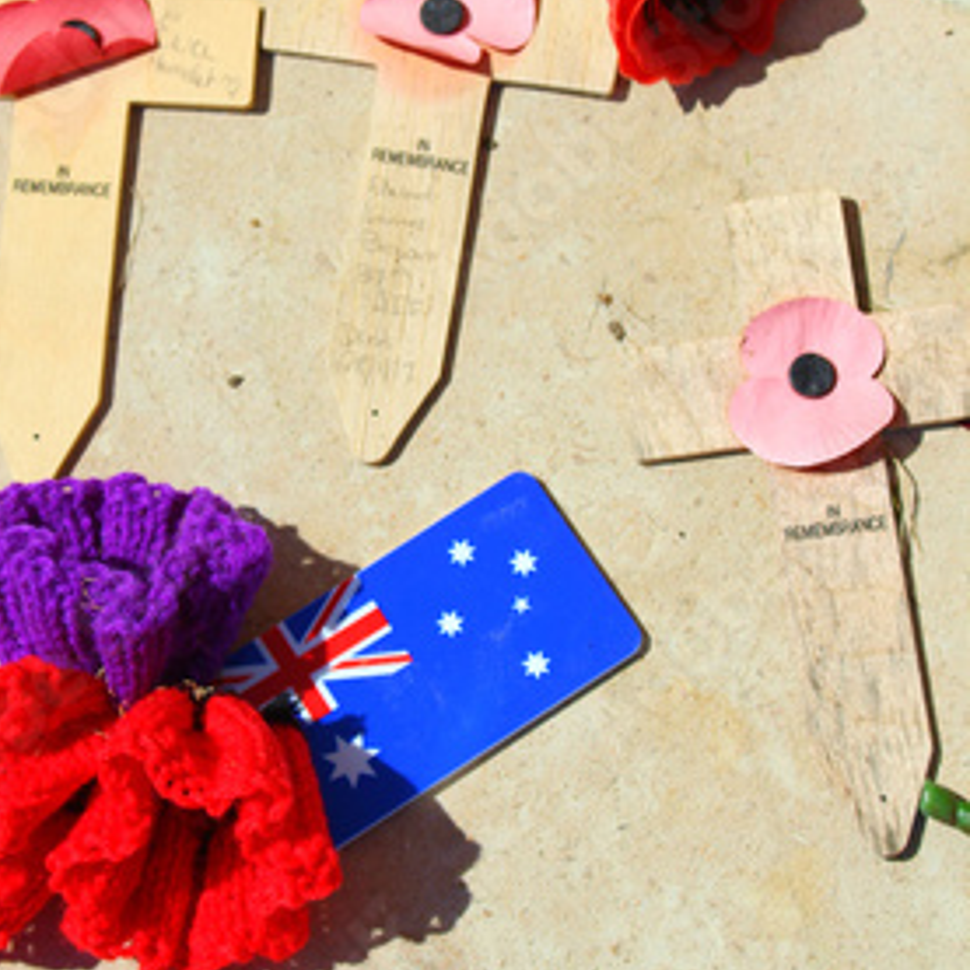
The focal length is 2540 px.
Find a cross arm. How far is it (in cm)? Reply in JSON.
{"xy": [145, 78], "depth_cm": 60.2}
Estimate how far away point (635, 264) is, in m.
0.59
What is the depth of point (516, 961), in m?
0.56
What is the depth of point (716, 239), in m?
0.58
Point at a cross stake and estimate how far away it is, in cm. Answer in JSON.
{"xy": [831, 506], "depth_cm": 56.7}
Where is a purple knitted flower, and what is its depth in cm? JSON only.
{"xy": [113, 579], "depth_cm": 54.5}
